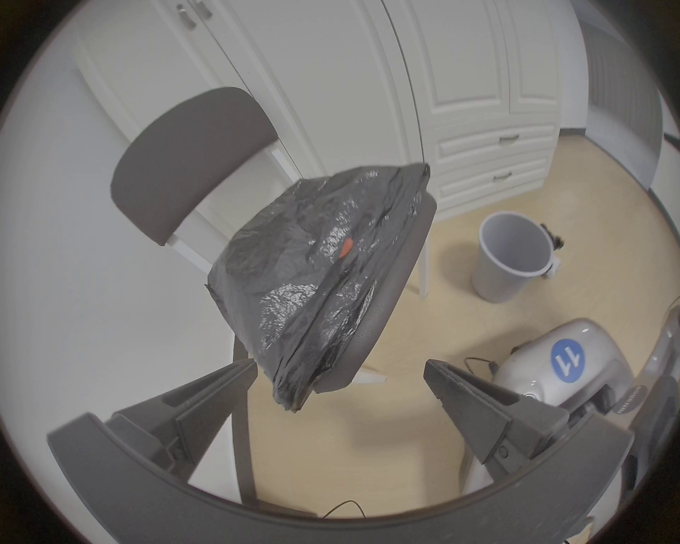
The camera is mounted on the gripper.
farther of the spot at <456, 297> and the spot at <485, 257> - the spot at <456, 297>
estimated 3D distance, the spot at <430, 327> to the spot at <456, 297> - 5.9 inches
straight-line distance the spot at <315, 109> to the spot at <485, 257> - 23.7 inches
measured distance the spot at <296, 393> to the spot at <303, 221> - 11.3 inches
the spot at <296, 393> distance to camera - 6.5 inches
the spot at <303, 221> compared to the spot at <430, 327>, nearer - the spot at <303, 221>
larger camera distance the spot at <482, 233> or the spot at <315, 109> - the spot at <482, 233>
